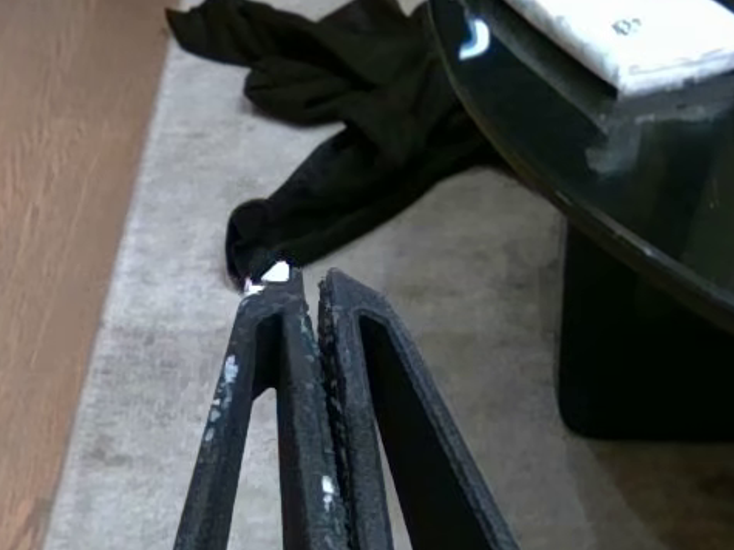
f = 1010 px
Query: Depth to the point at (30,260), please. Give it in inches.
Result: 45.5 in
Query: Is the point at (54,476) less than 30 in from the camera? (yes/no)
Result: no
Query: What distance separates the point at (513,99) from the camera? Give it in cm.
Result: 65.4 cm
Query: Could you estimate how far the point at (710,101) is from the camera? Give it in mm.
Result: 657 mm
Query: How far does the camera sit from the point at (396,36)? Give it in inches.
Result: 55.6 in
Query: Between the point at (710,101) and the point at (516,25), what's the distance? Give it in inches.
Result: 5.7 in
